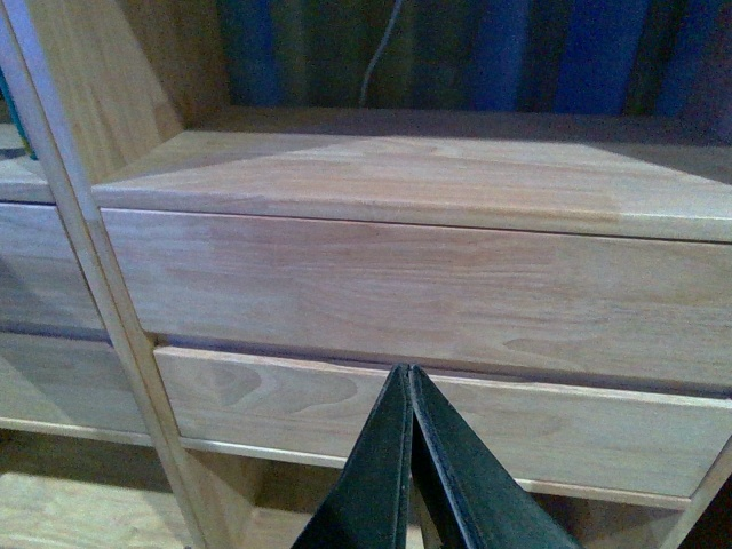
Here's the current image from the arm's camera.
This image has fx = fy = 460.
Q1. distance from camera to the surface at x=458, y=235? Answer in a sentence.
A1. From the viewpoint of this photo, the surface at x=458, y=235 is 32.8 cm away.

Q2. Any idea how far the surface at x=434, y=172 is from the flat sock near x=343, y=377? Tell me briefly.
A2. I don't see any flat sock in this image.

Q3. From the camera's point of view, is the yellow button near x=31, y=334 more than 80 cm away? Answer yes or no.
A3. This photo doesn't show any yellow button.

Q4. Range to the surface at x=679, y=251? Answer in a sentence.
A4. As far as I can tell, the surface at x=679, y=251 is 31.1 cm from the camera.

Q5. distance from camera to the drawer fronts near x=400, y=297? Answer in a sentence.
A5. The estimated depth of the drawer fronts near x=400, y=297 from the camera is 36.8 cm.

